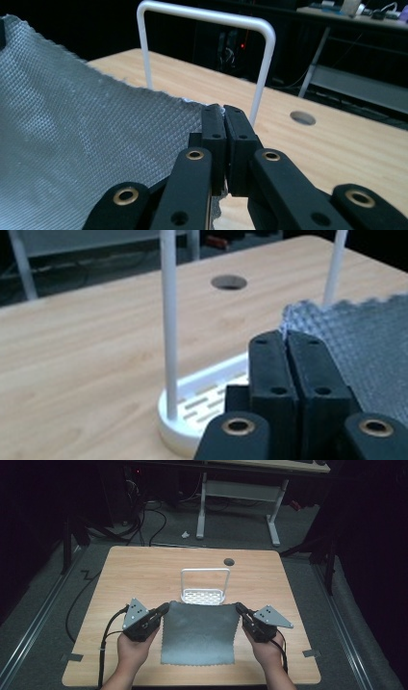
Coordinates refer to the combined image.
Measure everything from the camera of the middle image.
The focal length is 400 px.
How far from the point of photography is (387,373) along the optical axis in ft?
0.504

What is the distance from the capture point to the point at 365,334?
13.9 cm

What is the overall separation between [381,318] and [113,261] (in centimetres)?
212.1

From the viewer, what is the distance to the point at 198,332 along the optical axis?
1.435 feet

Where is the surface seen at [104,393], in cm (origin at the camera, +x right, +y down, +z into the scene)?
(-8.6, 4.3, 35.6)

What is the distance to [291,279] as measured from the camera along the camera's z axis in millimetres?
550

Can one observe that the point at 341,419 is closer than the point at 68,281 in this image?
Yes

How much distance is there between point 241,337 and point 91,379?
0.159 m

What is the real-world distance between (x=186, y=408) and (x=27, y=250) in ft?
4.884

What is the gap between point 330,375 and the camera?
0.084 metres

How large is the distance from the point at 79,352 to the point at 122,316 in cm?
7.7

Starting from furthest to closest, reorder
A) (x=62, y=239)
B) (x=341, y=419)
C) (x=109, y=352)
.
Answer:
(x=62, y=239)
(x=109, y=352)
(x=341, y=419)

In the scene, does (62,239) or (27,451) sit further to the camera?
(62,239)

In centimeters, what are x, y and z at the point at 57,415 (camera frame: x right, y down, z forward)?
(-11.9, 5.8, 33.5)

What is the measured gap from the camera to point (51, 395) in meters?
0.356

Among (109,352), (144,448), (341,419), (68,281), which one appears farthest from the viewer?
(68,281)

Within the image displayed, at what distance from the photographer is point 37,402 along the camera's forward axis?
1.146ft

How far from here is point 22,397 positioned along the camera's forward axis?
0.355 m

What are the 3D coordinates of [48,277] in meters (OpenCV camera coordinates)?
(-0.748, -0.326, 1.987)

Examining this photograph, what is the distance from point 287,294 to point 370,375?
38.0 centimetres

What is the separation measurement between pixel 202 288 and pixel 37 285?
1.615 metres

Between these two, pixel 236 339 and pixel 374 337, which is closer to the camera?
pixel 374 337

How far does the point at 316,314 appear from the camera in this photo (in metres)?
0.120
